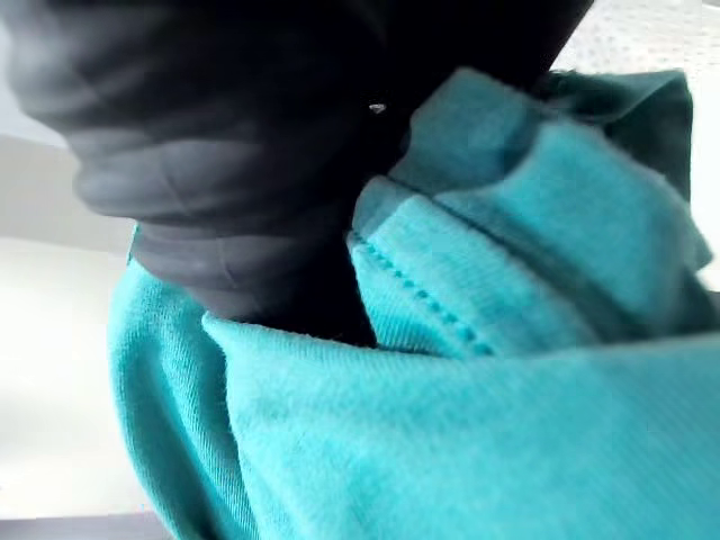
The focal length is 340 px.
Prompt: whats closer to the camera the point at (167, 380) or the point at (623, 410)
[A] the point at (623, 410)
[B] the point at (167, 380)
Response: A

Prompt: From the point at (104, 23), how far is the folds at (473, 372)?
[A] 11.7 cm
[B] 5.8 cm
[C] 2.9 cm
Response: B

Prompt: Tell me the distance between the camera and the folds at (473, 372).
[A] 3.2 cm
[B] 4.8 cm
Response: B

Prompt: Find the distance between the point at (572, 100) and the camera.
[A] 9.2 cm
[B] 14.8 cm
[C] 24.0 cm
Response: A

